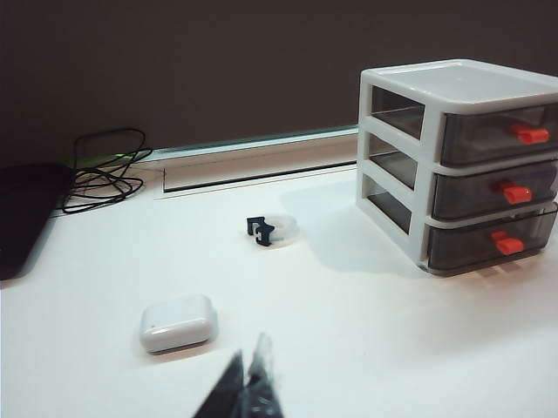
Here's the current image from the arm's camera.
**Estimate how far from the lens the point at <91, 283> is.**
38.0 centimeters

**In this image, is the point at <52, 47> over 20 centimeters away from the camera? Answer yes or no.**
Yes

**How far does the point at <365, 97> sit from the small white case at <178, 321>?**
29.0 centimeters

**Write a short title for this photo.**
Desk with Mini Drawers and Cable

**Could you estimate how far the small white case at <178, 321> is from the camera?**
30.4 centimeters

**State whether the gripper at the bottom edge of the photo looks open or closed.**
It looks closed

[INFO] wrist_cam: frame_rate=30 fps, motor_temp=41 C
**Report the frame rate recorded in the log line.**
The recorded frame rate is 30 fps.

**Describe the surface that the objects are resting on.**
A plain white tabletop

